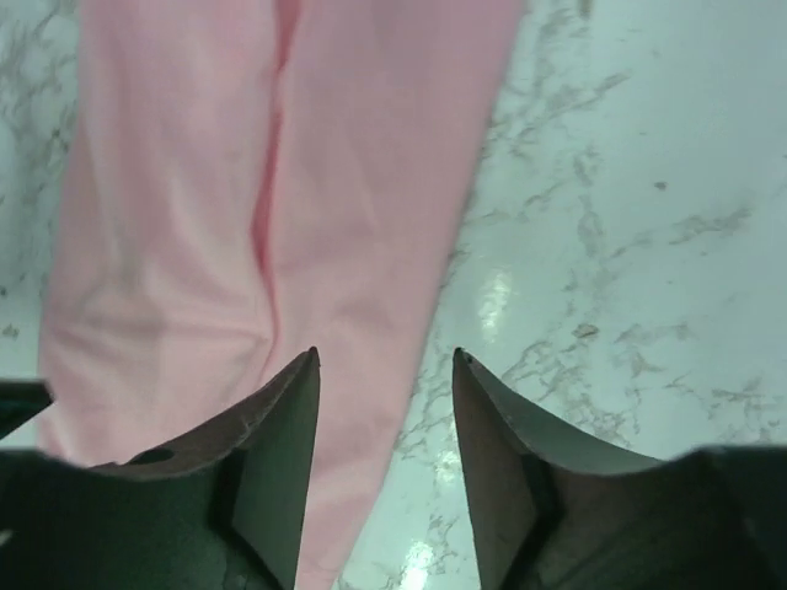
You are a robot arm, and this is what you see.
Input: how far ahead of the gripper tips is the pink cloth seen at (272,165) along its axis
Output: That'd be 14.0cm.
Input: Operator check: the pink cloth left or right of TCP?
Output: From what I can see, left.
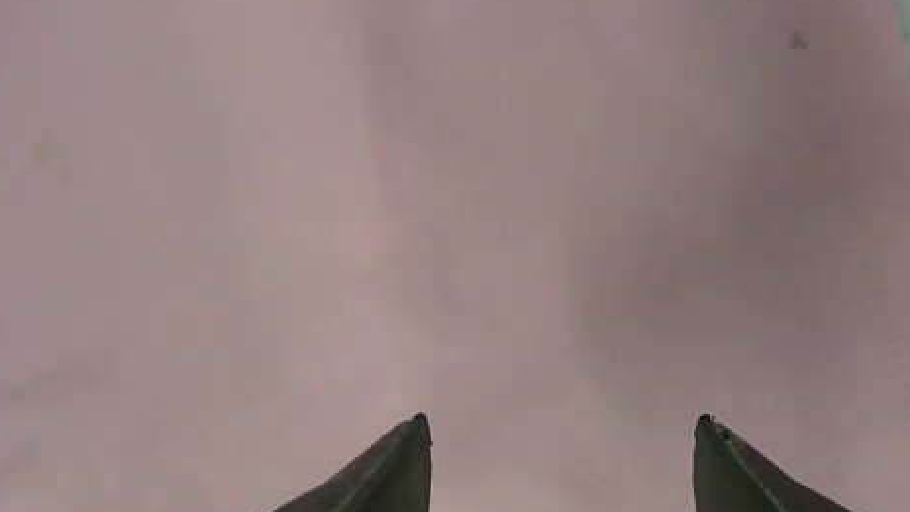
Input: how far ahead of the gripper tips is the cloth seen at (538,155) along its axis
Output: That'd be 7.4cm.
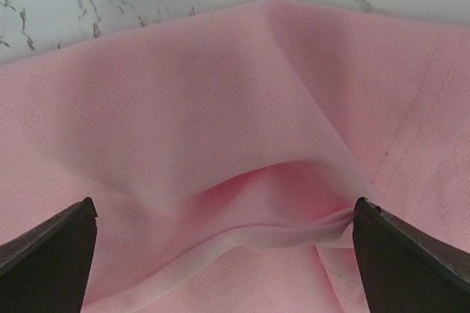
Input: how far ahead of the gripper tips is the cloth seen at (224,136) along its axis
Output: That'd be 2.4cm.
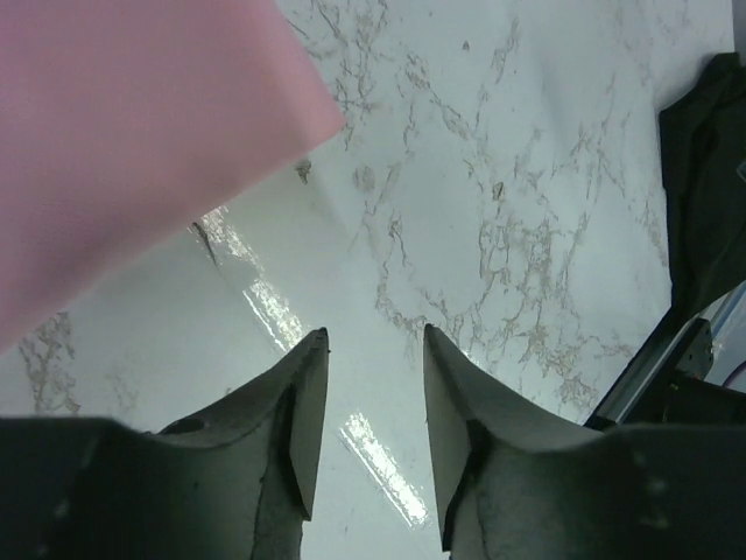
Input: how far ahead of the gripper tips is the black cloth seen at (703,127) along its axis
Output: That'd be 25.1cm.
